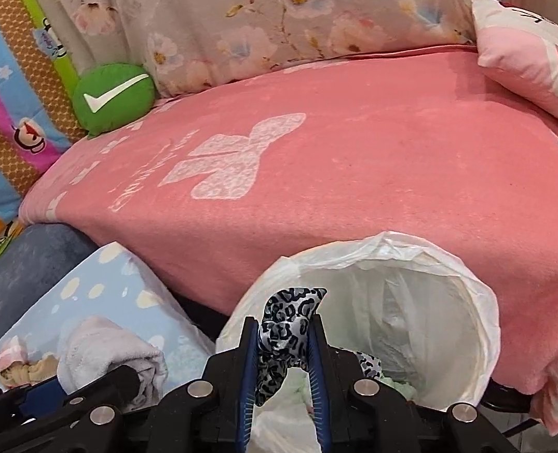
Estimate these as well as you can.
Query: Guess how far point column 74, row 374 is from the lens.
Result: 0.133 m
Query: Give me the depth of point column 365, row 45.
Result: 0.794 m
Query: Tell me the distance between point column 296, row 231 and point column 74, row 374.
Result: 0.294 m
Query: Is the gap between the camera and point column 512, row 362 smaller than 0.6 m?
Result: yep
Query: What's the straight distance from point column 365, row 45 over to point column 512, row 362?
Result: 0.850 m
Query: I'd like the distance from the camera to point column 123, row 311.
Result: 0.407 m
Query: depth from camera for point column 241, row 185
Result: 0.474 m
